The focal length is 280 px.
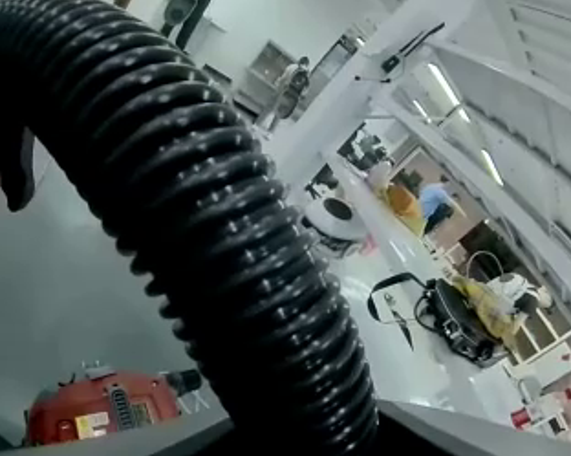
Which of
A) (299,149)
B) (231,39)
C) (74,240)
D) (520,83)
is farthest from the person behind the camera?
(231,39)

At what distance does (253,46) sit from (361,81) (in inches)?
141.83

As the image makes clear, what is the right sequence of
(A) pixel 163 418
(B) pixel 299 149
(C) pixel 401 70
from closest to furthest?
(A) pixel 163 418, (C) pixel 401 70, (B) pixel 299 149

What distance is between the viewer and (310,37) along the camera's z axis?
14.216ft

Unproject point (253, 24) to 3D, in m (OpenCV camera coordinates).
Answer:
(-0.561, -3.161, 3.923)

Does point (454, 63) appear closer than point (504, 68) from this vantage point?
No

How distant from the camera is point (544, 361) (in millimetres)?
3357

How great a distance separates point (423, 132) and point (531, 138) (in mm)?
683

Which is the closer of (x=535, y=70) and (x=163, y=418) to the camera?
(x=163, y=418)

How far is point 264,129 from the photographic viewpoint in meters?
4.85

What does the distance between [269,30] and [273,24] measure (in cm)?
10.3

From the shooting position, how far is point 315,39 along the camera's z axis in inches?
172.23

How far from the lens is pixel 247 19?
3836 mm

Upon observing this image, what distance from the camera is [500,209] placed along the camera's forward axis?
718mm

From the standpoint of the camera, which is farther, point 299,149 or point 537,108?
point 299,149

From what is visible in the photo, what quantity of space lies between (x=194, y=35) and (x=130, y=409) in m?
4.74

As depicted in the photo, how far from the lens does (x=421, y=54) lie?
1.32 meters

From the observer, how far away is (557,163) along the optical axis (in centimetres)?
100.7

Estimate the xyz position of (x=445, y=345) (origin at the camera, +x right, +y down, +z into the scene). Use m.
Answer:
(0.479, 0.347, 0.700)

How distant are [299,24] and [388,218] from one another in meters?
4.33

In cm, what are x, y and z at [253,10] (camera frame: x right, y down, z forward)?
(-55.7, -330.3, 374.7)

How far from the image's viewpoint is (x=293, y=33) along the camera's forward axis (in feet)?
13.82

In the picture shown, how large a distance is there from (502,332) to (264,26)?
4.94 metres
